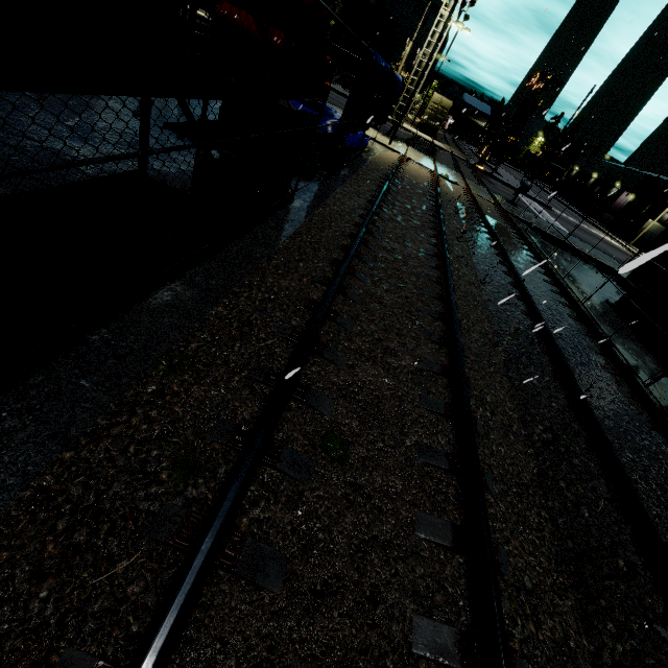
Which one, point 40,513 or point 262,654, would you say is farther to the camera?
point 40,513

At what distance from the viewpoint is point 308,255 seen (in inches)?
227

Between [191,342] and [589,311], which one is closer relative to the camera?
[191,342]

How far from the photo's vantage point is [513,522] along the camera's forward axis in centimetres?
335

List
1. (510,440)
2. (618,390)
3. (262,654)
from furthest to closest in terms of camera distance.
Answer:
(618,390) → (510,440) → (262,654)

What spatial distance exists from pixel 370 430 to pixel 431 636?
1608 mm

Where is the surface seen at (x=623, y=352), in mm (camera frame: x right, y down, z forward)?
(8171, 515, 9422)

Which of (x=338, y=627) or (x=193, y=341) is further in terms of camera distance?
(x=193, y=341)

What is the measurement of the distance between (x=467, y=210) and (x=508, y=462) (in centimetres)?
1387

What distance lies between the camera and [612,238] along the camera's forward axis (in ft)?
143

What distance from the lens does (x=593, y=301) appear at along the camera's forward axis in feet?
46.1

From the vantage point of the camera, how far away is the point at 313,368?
3.75 meters

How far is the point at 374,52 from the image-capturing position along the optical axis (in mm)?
8234

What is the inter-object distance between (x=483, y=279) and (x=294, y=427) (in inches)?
274

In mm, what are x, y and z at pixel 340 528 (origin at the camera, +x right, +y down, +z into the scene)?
(53, 1523, 2613)

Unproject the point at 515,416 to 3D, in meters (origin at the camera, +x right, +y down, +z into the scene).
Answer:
(2.63, 1.21, 4.85)

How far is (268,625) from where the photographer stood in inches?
79.6

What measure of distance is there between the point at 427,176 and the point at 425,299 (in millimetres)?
13846

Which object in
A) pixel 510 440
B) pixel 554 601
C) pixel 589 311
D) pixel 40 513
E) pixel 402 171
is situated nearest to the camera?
pixel 40 513

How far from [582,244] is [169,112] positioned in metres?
26.1

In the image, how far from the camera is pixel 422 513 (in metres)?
2.98

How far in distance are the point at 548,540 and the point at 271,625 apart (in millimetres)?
2998

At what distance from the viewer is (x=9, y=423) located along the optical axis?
2.37m
